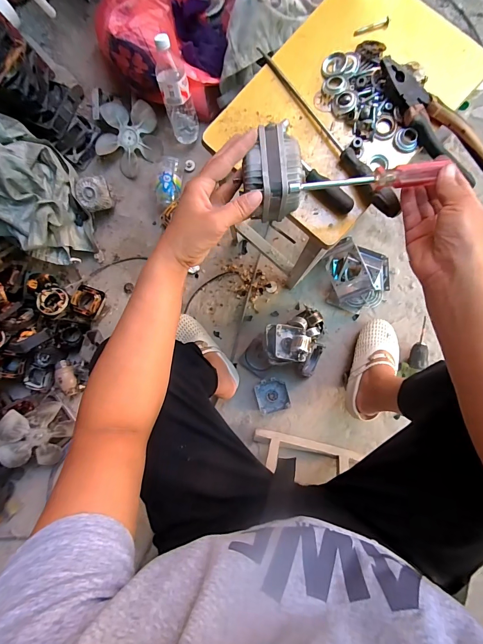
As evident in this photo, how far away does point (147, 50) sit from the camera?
0.704 m

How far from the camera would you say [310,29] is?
0.418 meters

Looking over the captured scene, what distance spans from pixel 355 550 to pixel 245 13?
970mm

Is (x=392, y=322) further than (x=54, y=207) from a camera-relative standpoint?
Yes

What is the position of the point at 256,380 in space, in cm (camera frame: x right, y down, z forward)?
(3.9, 15.6, 84.4)

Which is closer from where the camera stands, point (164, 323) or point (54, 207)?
point (164, 323)

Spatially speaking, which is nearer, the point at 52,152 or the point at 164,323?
the point at 164,323

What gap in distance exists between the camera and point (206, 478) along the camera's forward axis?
421 millimetres

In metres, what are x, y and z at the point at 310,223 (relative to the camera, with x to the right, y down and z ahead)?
(0.091, -0.130, 0.413)

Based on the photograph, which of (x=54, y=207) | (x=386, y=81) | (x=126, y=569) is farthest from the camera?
(x=54, y=207)

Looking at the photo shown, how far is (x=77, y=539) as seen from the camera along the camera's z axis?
212 millimetres

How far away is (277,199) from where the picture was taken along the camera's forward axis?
343 mm

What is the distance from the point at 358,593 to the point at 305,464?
631 millimetres

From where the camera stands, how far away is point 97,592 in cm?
19.0

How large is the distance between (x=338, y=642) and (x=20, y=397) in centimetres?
98.3

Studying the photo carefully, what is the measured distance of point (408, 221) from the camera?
35.9 centimetres

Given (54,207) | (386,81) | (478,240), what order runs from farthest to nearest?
1. (54,207)
2. (386,81)
3. (478,240)

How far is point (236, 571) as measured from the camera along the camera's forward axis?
0.227 meters

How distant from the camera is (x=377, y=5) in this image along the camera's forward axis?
16.17 inches

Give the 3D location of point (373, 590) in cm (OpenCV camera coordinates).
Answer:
(9.4, 19.0, 22.2)

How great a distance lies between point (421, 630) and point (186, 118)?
0.981m

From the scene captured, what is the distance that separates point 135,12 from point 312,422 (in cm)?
105.2

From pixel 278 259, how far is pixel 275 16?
21.10 inches
